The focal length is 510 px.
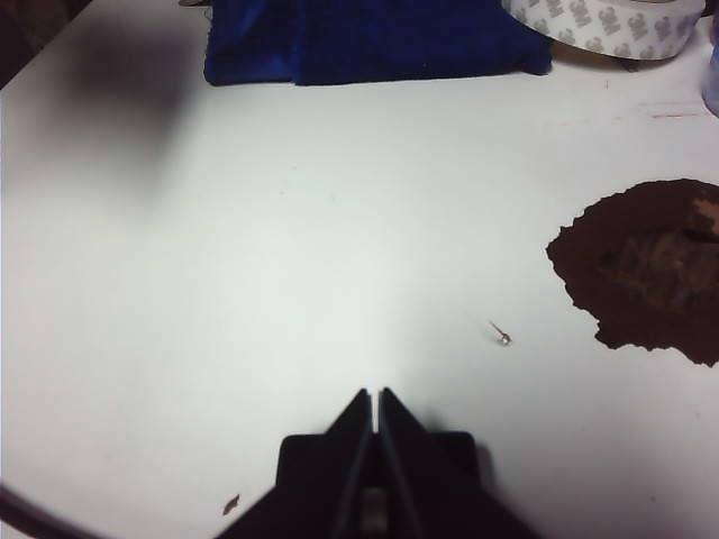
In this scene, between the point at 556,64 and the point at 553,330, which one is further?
the point at 556,64

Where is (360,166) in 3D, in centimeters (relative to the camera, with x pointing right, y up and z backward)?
(-0.3, 4.9, -24.4)

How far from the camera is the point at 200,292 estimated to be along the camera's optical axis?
0.19m

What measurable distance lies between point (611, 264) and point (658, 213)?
40 mm

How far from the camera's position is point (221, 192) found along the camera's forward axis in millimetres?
235

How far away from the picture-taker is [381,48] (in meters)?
0.29

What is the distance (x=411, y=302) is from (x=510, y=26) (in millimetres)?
200

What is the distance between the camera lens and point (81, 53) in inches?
13.44

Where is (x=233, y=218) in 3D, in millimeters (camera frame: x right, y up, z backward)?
(-58, 22, -222)

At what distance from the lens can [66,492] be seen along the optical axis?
14.5 centimetres

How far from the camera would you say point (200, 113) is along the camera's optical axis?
0.28m

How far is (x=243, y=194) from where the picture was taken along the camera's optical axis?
0.23 meters

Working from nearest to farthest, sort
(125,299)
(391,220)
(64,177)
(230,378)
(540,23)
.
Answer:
1. (230,378)
2. (125,299)
3. (391,220)
4. (64,177)
5. (540,23)

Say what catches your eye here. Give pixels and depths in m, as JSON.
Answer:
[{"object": "USB flash drive", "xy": [373, 512], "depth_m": 0.087}]

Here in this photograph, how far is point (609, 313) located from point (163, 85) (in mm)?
271

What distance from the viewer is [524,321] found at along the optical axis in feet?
0.59

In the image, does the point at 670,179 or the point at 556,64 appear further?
the point at 556,64

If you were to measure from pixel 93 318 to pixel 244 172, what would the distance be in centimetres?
9.5
